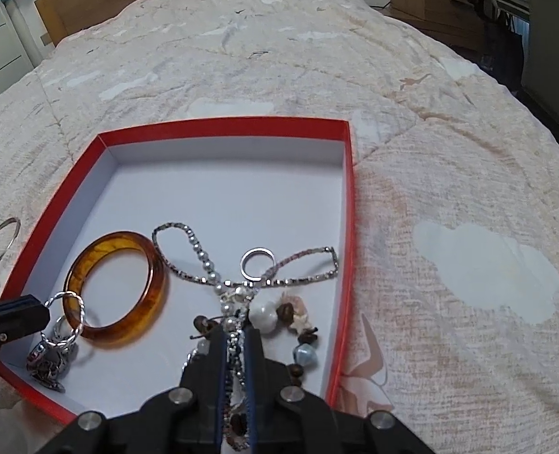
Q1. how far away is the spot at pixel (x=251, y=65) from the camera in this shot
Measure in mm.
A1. about 377 mm

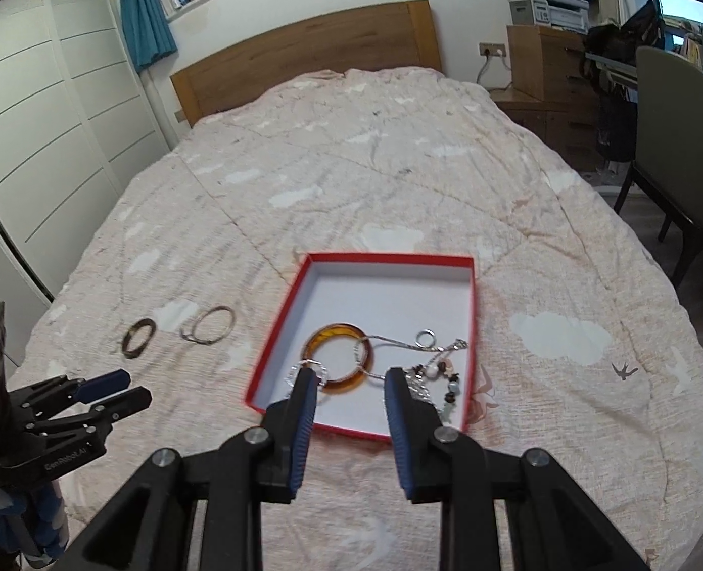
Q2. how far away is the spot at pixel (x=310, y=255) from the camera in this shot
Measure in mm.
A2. about 392 mm

